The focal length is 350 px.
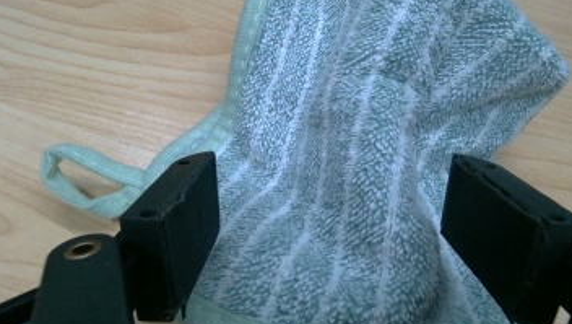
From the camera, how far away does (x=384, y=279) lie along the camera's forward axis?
9.2 centimetres

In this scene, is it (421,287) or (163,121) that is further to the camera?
(163,121)

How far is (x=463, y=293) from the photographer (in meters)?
0.088

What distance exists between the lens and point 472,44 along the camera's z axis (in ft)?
0.389

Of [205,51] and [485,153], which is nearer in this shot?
[485,153]

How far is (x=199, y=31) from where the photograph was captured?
198 mm

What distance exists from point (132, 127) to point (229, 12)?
0.096 metres

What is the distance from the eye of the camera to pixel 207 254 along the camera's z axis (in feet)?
0.282

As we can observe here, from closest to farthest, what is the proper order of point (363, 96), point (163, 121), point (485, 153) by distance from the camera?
point (363, 96) < point (485, 153) < point (163, 121)

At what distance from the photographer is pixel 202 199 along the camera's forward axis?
0.085m

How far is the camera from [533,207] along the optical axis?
0.067 m

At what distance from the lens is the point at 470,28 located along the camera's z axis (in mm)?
118

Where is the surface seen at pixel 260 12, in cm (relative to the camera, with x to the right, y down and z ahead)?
(-1.0, -6.0, 14.3)

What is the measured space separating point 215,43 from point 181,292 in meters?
0.152

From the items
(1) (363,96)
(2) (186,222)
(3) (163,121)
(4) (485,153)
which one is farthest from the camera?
(3) (163,121)

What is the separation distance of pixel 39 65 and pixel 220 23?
0.092m

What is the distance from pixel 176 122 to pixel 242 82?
0.040m

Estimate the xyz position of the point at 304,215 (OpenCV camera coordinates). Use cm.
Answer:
(0.6, 1.7, 11.0)

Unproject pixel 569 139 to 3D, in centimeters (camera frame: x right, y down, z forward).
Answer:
(14.6, -1.2, 17.4)

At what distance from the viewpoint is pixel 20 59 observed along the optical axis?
17.6 cm

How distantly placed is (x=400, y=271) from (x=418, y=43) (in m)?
0.070

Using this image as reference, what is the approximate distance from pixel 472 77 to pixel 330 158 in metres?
0.060

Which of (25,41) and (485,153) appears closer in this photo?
(485,153)
